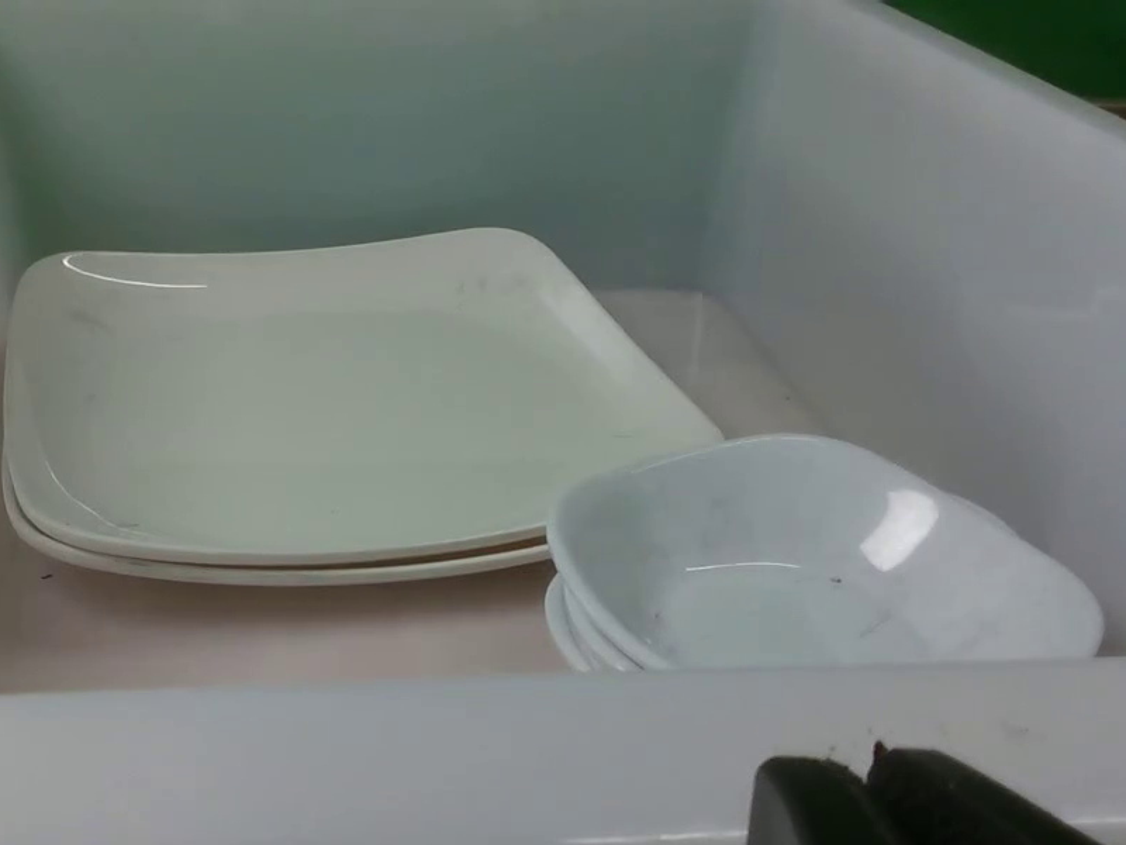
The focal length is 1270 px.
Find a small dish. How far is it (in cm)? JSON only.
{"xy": [766, 551], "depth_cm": 36.9}
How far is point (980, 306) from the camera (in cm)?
39.2
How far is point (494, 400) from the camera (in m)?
0.487
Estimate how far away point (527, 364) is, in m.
0.512
